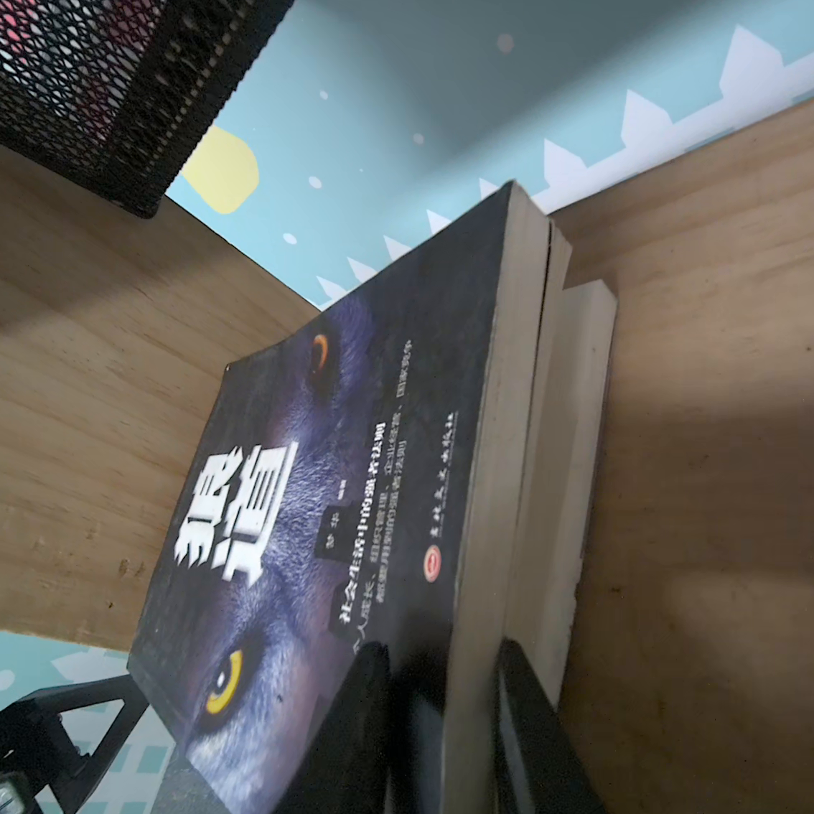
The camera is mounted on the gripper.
Using the gripper's own axes, the move from the fingertips to the book at (350,530) is 21 mm left, 7 mm up and 31 mm forward.
